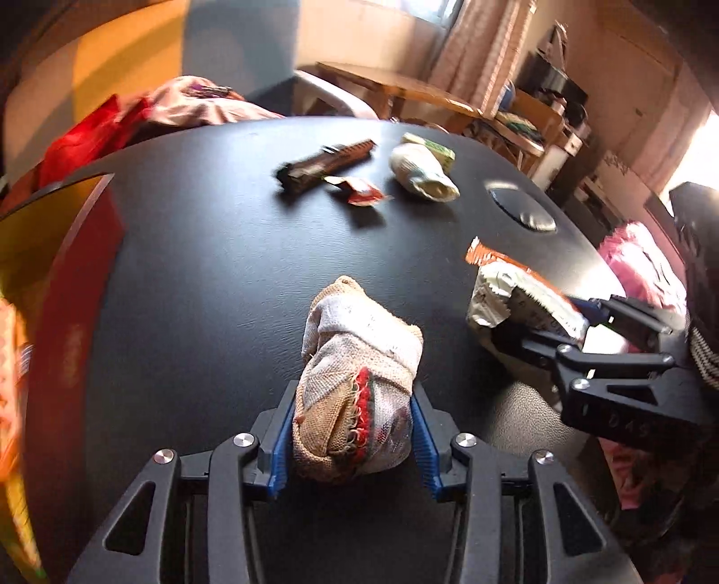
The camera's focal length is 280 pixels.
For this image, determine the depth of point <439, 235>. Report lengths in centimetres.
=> approximately 24.6 cm
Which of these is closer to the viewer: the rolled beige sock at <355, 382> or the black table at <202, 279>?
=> the rolled beige sock
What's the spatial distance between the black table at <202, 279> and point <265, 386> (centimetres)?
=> approximately 8.6 cm
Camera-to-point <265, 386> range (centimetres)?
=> approximately 13.7 cm
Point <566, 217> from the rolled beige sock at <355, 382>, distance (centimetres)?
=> approximately 60.6 cm
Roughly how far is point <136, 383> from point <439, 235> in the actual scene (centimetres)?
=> approximately 26.6 cm
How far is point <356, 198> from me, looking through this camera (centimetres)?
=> approximately 22.4 cm
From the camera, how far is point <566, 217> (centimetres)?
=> approximately 42.9 cm
